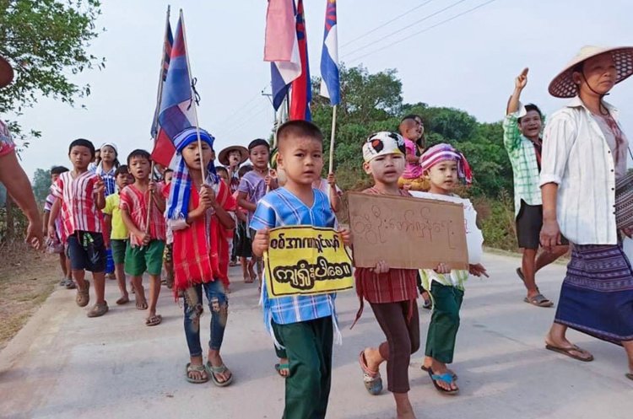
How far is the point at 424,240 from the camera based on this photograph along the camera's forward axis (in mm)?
2639

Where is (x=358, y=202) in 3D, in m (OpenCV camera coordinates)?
(0.21, -0.03, 2.40)

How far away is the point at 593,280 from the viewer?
327 cm

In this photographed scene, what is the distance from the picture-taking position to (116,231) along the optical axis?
5656mm

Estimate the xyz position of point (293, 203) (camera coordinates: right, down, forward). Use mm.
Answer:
(-115, -29, 2336)

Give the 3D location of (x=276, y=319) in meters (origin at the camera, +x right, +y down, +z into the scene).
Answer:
(-0.19, 0.53, 2.25)

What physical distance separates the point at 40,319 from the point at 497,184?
53.4 ft

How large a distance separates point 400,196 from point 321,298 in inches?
29.3

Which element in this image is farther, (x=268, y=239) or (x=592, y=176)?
(x=592, y=176)

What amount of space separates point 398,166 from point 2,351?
136 inches

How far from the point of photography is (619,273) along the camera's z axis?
3.17 metres

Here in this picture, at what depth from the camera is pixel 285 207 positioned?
2311mm

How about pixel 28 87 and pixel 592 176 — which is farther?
pixel 28 87

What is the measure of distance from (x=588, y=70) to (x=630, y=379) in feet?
6.91

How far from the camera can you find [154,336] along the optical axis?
13.6 feet

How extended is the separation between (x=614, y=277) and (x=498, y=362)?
3.20 ft

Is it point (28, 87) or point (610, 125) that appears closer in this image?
point (610, 125)

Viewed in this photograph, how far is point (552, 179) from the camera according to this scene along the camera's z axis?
3260 millimetres

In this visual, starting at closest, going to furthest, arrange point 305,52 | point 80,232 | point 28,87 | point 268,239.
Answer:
1. point 268,239
2. point 305,52
3. point 80,232
4. point 28,87

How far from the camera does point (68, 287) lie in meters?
6.39

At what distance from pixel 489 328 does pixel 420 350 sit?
875 mm

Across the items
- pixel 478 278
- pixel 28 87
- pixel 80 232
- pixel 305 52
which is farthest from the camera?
pixel 28 87

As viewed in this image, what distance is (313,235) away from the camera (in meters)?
2.27
